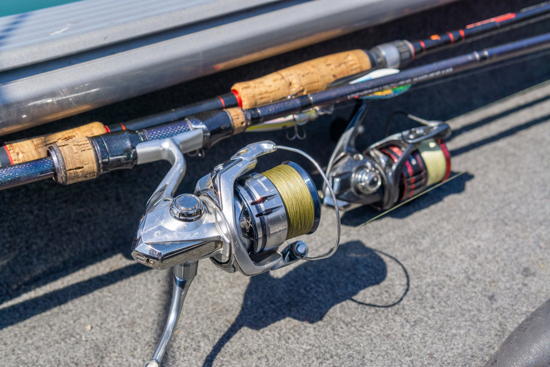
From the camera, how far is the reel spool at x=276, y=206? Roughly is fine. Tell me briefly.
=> Its depth is about 17 inches.
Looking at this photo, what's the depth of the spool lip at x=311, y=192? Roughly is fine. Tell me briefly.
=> Around 17 inches.
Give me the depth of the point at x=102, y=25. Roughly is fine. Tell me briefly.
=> I'd say 19 inches.
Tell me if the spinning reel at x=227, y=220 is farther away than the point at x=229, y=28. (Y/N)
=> N
